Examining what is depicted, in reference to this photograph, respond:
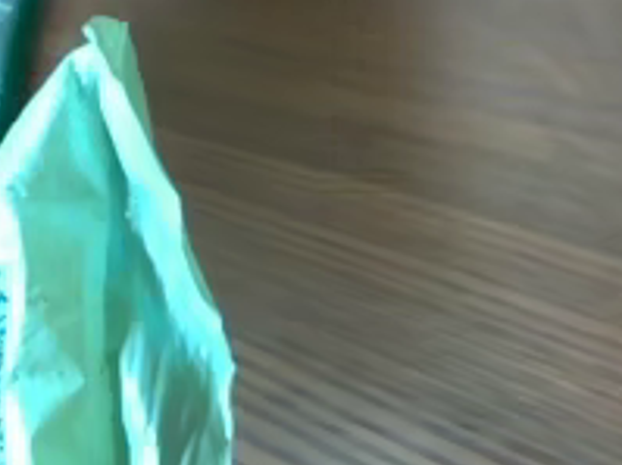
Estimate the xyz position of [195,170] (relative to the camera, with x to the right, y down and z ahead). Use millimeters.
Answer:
(-31, -16, 266)

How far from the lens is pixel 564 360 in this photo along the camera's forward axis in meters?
0.209

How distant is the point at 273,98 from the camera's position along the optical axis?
250mm

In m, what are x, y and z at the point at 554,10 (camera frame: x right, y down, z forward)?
(0.046, -0.044, 0.209)

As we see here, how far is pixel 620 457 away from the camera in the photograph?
0.204 m

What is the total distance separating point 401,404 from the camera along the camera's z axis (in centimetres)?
23.1

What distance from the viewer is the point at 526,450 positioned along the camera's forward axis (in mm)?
214

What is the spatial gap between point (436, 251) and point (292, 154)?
0.144 feet

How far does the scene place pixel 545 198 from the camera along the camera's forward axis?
211 mm

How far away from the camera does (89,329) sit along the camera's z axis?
0.248ft

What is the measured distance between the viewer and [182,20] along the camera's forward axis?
0.268m

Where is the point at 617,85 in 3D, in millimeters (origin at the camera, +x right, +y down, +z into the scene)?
(56, -28, 203)

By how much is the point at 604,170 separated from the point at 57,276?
148 millimetres

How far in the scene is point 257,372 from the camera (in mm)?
254
